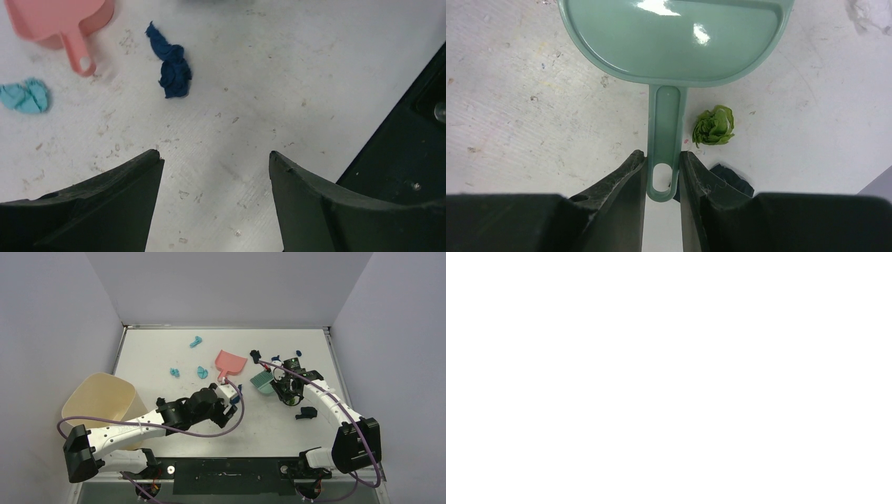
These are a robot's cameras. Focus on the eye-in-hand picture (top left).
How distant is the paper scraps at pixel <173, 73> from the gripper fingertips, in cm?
18.9 cm
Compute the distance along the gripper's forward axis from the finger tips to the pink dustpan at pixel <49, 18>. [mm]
251 mm
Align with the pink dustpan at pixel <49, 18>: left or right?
left
